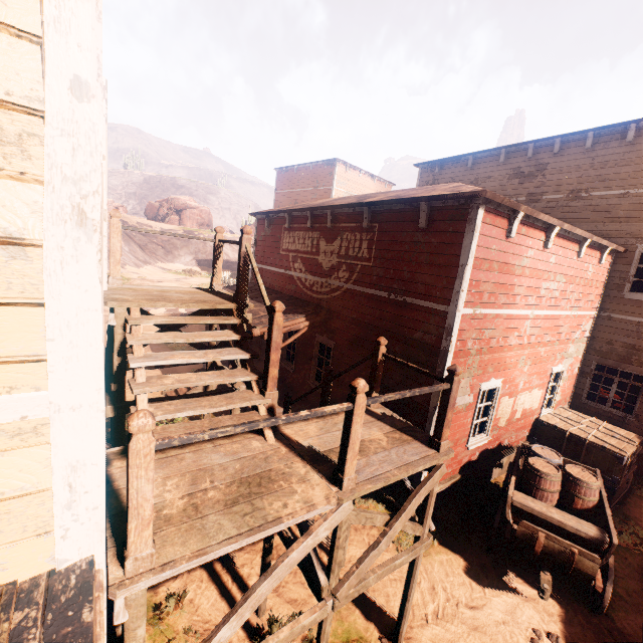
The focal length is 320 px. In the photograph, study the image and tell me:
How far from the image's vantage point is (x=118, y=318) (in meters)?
4.08

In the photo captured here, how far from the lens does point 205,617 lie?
5.04 meters

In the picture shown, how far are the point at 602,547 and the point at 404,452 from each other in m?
4.75

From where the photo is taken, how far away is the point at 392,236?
295 inches

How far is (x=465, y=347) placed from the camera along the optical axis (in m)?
6.64

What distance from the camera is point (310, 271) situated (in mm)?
10344

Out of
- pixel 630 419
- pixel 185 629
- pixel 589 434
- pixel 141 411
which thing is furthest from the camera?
pixel 630 419

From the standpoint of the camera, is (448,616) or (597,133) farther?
(597,133)

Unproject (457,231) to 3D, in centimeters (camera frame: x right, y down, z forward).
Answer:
(259, -171, 612)

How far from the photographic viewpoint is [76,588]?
4.42 feet

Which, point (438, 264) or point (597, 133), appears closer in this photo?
point (438, 264)

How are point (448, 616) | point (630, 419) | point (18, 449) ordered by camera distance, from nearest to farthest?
point (18, 449) < point (448, 616) < point (630, 419)

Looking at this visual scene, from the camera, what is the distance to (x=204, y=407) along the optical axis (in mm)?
3781

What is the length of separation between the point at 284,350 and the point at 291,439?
306 inches

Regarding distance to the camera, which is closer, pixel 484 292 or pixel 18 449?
pixel 18 449

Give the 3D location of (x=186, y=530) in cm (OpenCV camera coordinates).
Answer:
(-111, 172, 264)

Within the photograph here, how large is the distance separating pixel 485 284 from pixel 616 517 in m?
7.39

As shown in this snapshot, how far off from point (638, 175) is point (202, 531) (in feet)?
48.9

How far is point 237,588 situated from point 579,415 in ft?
35.7

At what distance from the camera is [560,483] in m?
6.62

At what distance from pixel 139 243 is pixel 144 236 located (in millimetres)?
2624

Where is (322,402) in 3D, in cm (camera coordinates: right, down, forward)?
(1, 163, 648)

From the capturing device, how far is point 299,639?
4.89 m
